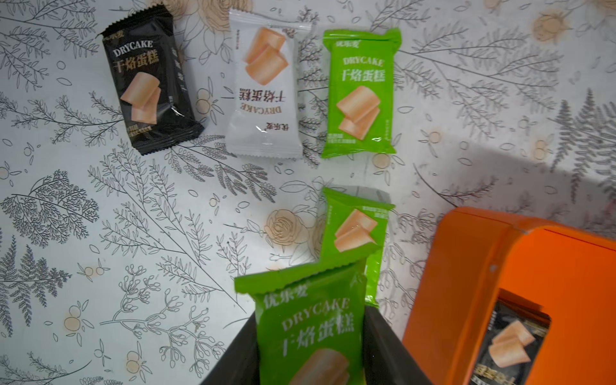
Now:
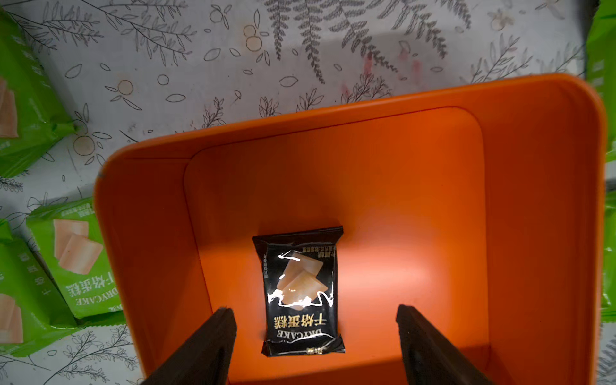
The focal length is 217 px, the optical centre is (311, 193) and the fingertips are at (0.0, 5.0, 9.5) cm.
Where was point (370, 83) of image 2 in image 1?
[607, 219]
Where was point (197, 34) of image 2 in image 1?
[504, 129]
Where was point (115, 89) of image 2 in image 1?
[427, 134]
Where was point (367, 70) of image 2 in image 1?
[608, 210]
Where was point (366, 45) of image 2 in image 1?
[615, 193]
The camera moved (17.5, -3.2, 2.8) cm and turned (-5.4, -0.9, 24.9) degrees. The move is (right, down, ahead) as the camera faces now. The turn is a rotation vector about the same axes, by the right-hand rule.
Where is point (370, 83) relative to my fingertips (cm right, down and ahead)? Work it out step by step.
Same point in image 1: (607, 219)
Lens distortion: small
Corrected for the turn = (607, 219) rotated by (5.4, 0.9, -24.9) degrees = (602, 66)
Disparity in x = 602 - 370 = 232 px
Pixels from centre = 602 - 311 = 291 px
Depth = (focal length × move right - pixels from centre × move ahead) / disparity = (217 × 17.5 - 291 × 2.8) / 232 = (3797.5 - 814.8) / 232 = 2982.7 / 232 = 12.9 cm
Right of the camera ≈ 3.5 cm
Down from the camera ≈ -6.1 cm
From the fingertips = (right, down, depth) - fingertips = (3.5, -6.1, 12.9) - (0.0, 5.0, 9.5) = (3.5, -11.1, 3.4) cm
Between the fingers? no
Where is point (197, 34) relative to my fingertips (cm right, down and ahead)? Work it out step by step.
Same point in image 1: (504, 129)
Lens distortion: small
Corrected for the turn = (504, 129) rotated by (5.4, 0.9, -24.9) degrees = (468, 23)
Disparity in x = 468 - 197 = 271 px
Pixels from centre = 468 - 311 = 157 px
Depth = (focal length × move right - pixels from centre × move ahead) / disparity = (217 × 17.5 - 157 × 2.8) / 271 = (3797.5 - 439.6) / 271 = 3357.9 / 271 = 12.4 cm
Right of the camera ≈ -6.5 cm
Down from the camera ≈ -8.5 cm
From the fingertips = (right, down, depth) - fingertips = (-6.5, -8.5, 12.4) - (0.0, 5.0, 9.5) = (-6.5, -13.5, 2.9) cm
Between the fingers? no
